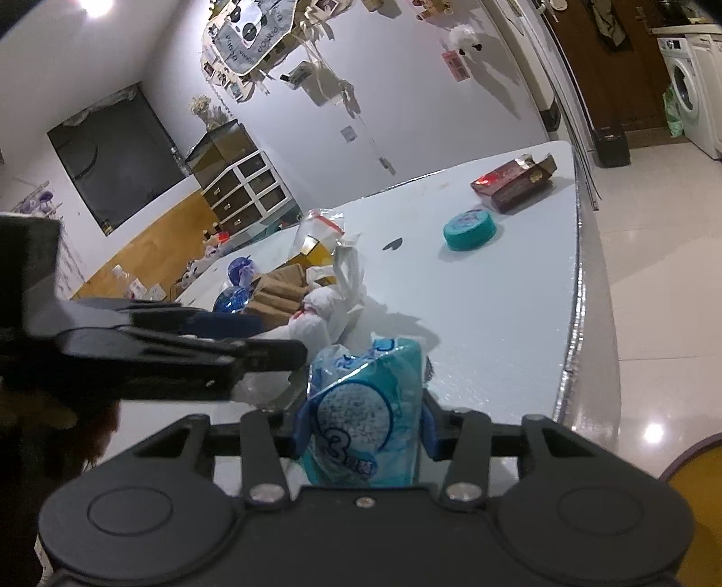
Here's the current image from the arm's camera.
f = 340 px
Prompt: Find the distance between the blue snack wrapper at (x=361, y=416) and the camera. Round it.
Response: Estimated at 11cm.

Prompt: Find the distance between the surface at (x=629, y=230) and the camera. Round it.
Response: Estimated at 121cm.

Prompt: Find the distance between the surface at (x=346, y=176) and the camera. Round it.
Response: Estimated at 130cm.

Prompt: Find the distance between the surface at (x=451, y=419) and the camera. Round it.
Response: Estimated at 10cm.

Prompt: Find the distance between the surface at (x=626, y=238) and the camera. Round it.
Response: Estimated at 119cm.

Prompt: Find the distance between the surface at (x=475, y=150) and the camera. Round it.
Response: Estimated at 96cm.

